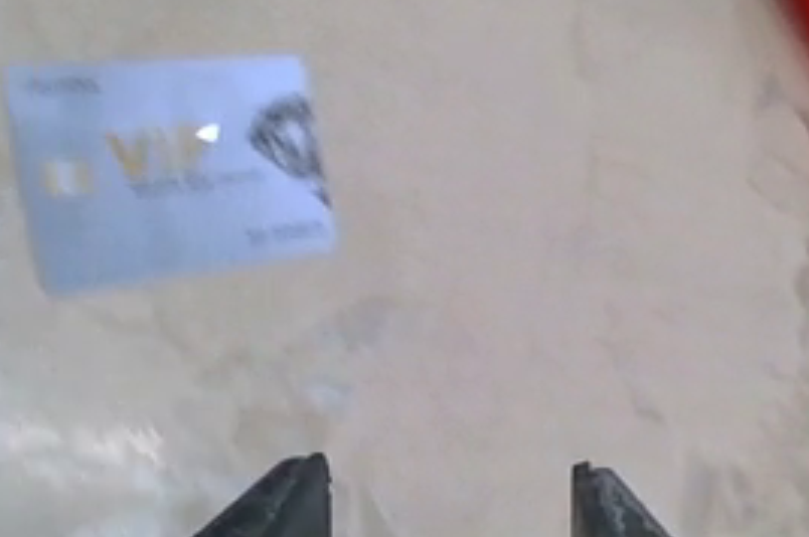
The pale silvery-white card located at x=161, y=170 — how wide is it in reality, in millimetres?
Just about 52mm.
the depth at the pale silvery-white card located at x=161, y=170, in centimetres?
Looks like 29.2cm.
